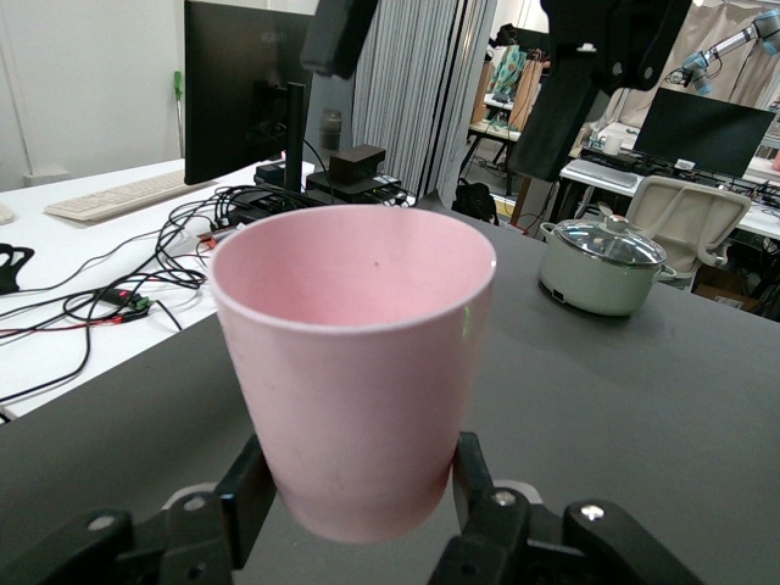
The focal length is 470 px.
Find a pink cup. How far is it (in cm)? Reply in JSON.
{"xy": [354, 305], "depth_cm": 16.1}
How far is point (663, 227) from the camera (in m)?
1.939
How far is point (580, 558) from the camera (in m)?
0.099
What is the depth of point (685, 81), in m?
2.796
